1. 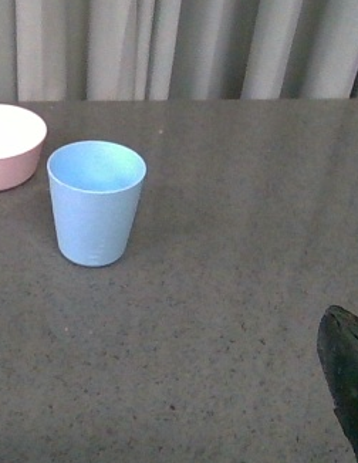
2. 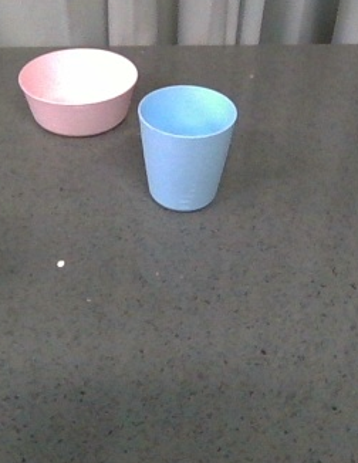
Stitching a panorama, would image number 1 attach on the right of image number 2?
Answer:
yes
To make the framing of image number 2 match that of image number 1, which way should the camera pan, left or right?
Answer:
right
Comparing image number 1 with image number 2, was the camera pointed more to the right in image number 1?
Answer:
yes
